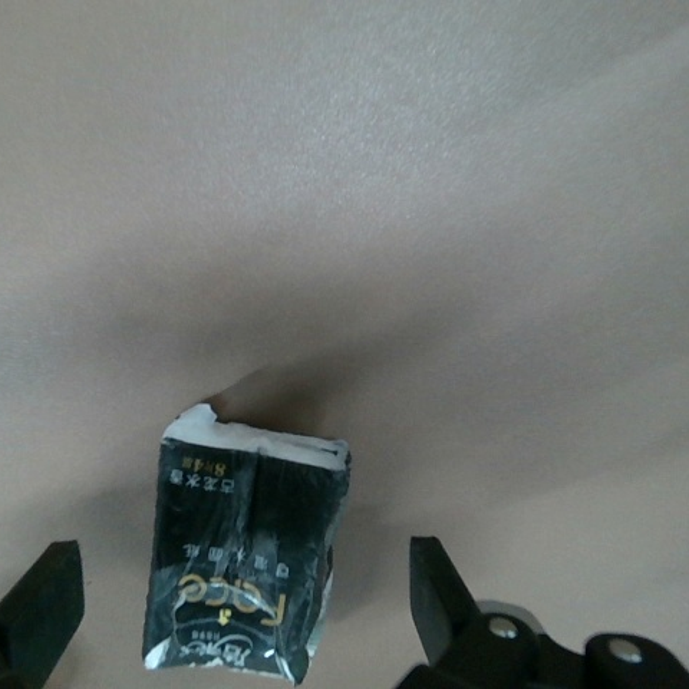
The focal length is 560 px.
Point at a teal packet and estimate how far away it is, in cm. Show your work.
Pixel: (249, 498)
Edges: (154, 533), (330, 551)
Size in pixels = √((330 - 154)² + (551 - 533)²) = 177 px
True size ≈ 5.0 cm
Depth = focal length · true size / size in pixels = 560 · 5.0 / 177 = 15.8 cm
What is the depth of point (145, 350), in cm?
17.0
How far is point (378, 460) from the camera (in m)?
0.17
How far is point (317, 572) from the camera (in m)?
0.16
